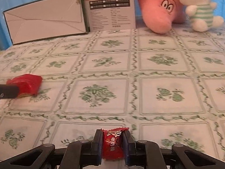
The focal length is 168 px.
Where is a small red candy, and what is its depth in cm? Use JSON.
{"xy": [112, 144], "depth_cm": 12.7}
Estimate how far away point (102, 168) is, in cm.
14.9
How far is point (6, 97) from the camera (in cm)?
18.0
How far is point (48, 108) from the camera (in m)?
0.226
